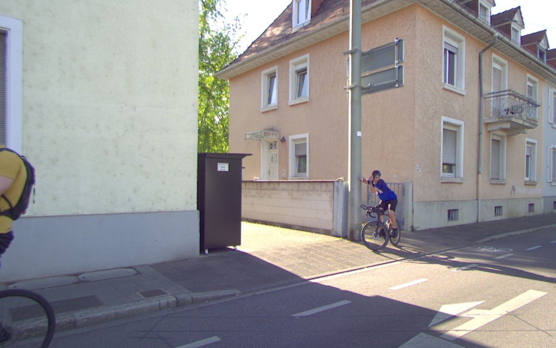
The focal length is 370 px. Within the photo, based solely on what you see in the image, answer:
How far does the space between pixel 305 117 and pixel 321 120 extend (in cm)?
106

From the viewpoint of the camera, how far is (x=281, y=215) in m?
11.9

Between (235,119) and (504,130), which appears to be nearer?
(504,130)

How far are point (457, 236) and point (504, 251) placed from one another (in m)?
2.06

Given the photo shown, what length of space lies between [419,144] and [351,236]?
14.9 feet

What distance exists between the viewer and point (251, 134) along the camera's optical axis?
17767 millimetres

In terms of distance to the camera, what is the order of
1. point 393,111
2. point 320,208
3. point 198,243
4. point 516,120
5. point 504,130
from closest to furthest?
1. point 198,243
2. point 320,208
3. point 393,111
4. point 516,120
5. point 504,130

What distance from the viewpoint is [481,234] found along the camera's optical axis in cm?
1114

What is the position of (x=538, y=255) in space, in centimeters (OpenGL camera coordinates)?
(581, -176, -811)

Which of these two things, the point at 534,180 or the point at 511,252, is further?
the point at 534,180

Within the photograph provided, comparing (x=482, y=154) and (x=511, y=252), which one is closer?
(x=511, y=252)

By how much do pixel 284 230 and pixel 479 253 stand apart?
4943 millimetres

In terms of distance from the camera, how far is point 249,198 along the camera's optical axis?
13.3m

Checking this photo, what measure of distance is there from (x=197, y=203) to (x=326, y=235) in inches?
154

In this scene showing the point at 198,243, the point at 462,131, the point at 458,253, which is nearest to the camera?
the point at 198,243

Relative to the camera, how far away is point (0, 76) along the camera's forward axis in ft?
18.2

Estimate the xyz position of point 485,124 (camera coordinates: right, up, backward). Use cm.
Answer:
(857, 197, -1521)

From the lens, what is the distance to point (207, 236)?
744cm

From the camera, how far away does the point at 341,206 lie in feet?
32.3

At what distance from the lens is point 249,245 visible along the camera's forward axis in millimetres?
8320

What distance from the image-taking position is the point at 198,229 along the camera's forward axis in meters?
7.23

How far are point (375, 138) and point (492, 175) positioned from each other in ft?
20.6

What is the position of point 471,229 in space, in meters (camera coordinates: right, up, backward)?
(6.43, -1.75, -12.14)
